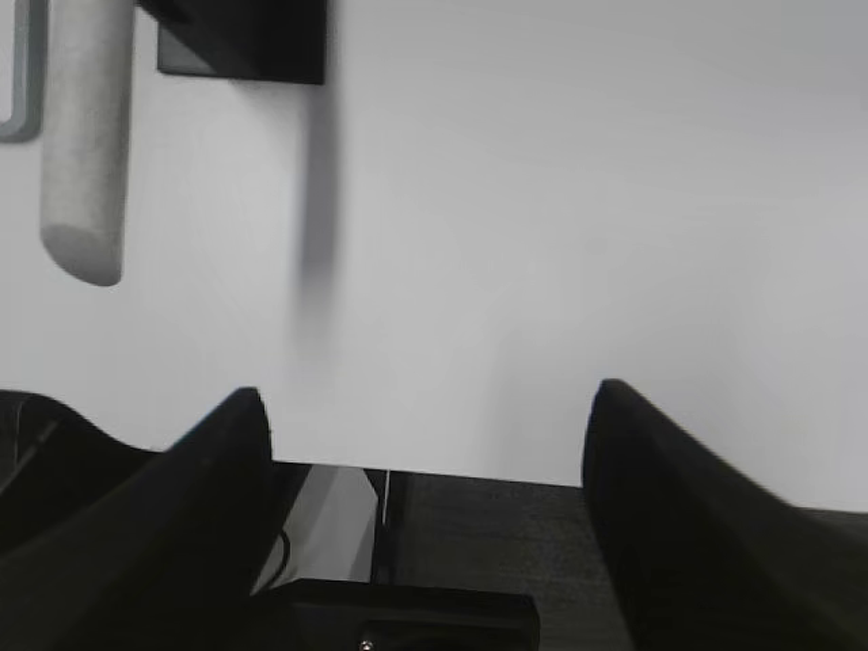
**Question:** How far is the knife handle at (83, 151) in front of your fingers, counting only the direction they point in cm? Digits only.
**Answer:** 7.8

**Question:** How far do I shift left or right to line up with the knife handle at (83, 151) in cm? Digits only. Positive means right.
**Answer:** -8.9

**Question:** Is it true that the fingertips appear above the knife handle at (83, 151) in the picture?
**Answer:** no

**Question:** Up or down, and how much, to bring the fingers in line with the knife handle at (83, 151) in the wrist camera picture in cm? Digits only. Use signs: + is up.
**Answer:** +3.6

